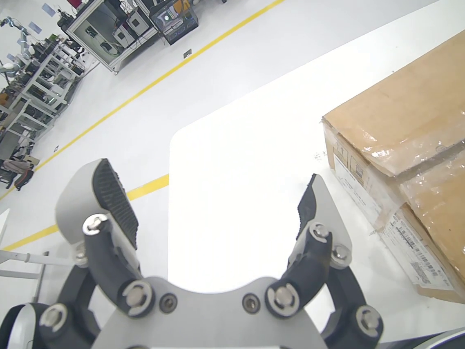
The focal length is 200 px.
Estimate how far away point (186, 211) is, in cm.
52.0
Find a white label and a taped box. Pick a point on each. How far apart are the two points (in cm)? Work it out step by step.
White label: pixel (358, 190), depth ≈ 28.4 cm
Taped box: pixel (403, 145), depth ≈ 20.0 cm
Gap in the image plane ≈ 6.0 cm
Depth gap = 28.4 − 20.0 = 8.4 cm
Straight-line distance = √(gap in the image plane² + depth gap²) = √(6.0² + 8.4²) = 10.3 cm
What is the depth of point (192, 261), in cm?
44.8
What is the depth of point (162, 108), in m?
2.000
